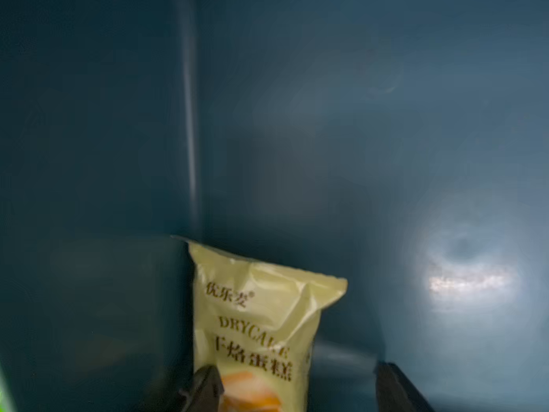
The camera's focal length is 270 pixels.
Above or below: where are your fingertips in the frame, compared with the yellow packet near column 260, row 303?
Below
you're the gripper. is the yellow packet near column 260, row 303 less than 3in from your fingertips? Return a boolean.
True
